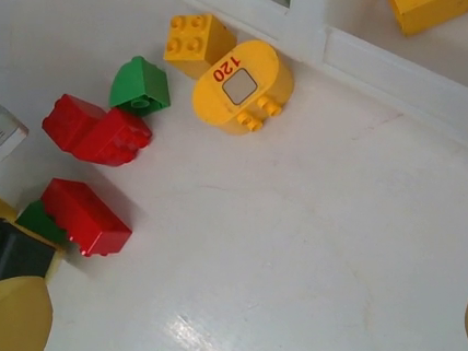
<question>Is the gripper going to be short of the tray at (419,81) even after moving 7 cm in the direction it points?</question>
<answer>Yep.</answer>
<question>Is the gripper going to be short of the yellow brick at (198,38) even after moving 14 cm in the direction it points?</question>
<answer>Yep.</answer>
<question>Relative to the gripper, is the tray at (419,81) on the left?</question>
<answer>Nope.</answer>
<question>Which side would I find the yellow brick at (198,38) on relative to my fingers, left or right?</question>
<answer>Hmm, left.</answer>
